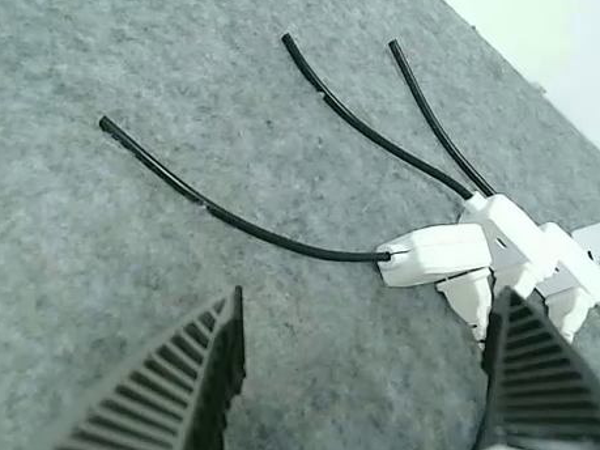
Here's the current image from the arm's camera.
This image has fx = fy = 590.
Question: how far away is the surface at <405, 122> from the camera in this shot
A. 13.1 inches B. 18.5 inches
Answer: A.

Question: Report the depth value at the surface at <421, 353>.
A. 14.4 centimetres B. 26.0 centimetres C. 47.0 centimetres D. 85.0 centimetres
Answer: B.

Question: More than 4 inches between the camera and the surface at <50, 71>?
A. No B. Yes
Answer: B.

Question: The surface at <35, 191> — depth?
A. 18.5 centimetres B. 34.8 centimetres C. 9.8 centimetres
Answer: A.

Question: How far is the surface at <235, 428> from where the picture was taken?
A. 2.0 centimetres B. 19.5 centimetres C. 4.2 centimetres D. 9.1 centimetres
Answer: B.

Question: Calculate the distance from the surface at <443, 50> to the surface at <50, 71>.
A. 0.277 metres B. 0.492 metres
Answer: A.

